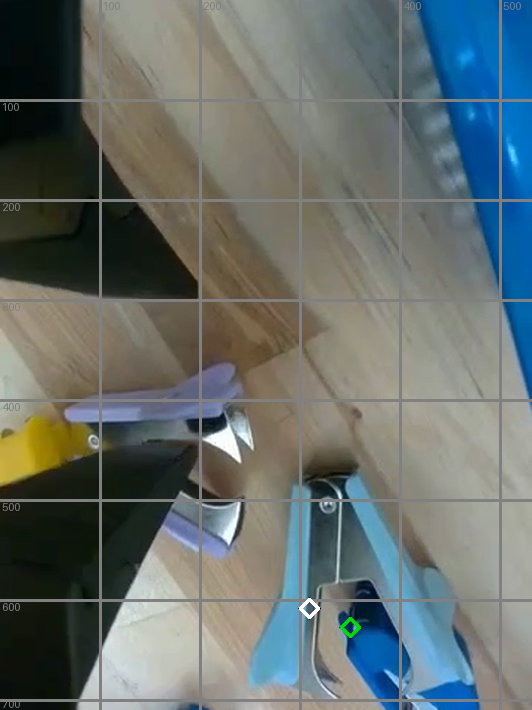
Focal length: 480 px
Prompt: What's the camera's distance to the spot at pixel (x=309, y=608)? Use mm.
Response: 123 millimetres

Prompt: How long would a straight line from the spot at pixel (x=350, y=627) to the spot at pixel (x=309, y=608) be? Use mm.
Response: 20 millimetres

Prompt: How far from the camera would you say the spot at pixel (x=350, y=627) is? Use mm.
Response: 134 millimetres

